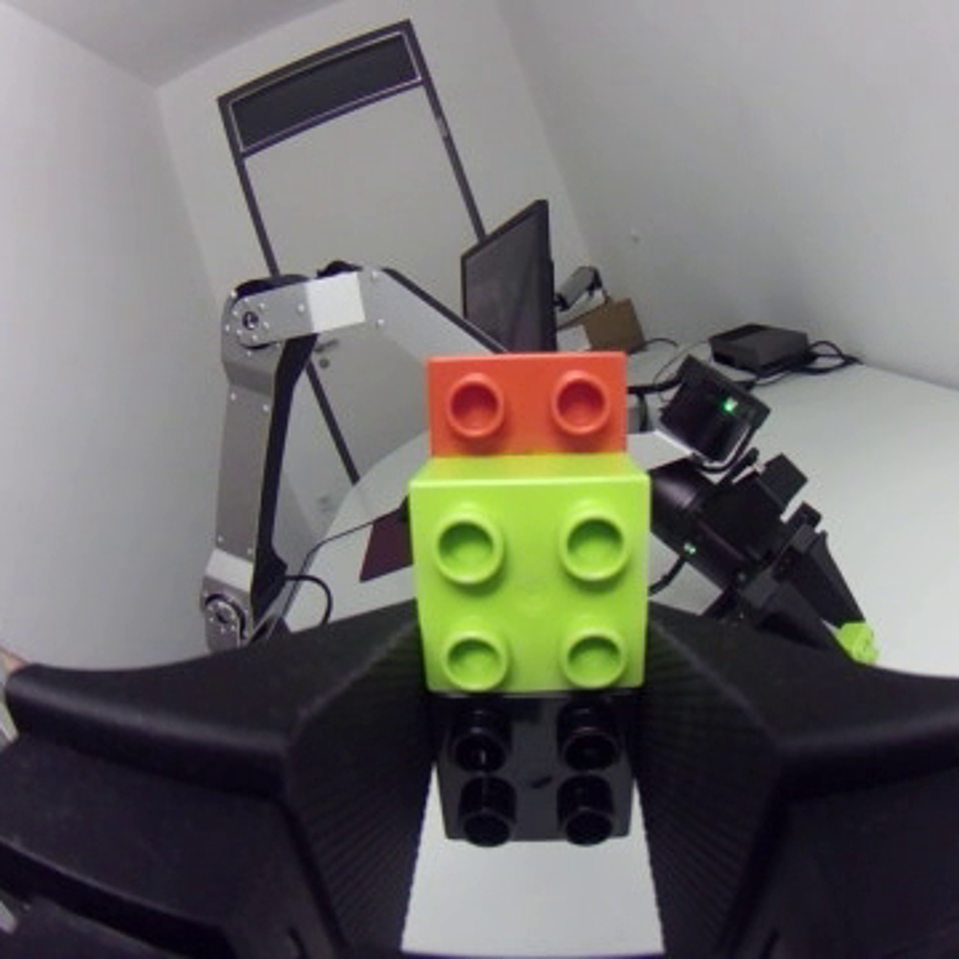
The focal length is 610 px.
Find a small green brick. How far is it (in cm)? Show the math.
Pixel: (528, 523)
Edges: (415, 576), (644, 570)
Apparent size = √((644 − 415)² + (576 − 570)²) = 229 px
Physical size ≈ 3.3 cm
Depth = focal length × physical size / apparent size = 610 × 3.3 / 229 = 8.8 cm
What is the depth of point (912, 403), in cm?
74.0
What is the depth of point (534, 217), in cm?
99.7
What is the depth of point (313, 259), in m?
2.61
